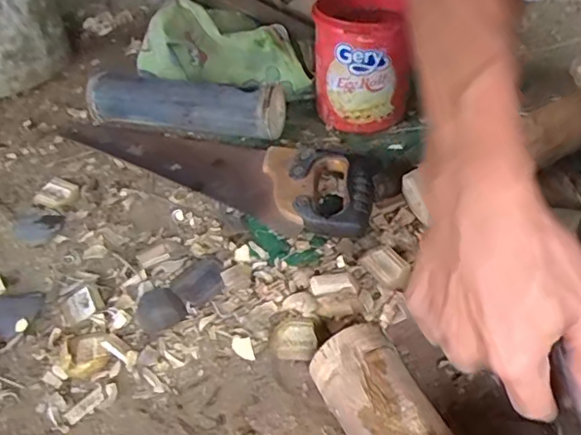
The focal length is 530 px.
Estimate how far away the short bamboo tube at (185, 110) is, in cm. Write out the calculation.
Opposite edges: (86, 99), (286, 114)
Physical size: about 28.9 cm
Size in pixels = sqrt((286 - 86)^2 + (114 - 99)^2) = 201 px
Distance from the camera = focal length * physical size / size in pixels = 530 * 28.9 / 201 = 76.2 cm
